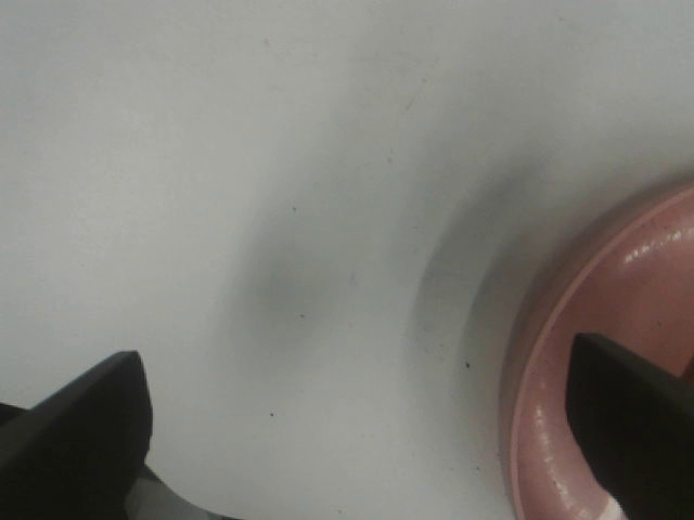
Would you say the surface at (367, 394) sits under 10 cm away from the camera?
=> No
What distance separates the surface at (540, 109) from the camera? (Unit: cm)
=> Maybe 21 cm.
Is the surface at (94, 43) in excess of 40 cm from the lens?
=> No
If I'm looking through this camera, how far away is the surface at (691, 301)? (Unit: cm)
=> Estimated at 23 cm.
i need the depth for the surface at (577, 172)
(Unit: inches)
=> The camera is 9 in from the surface at (577, 172).
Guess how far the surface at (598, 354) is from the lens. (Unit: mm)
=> Maybe 114 mm.
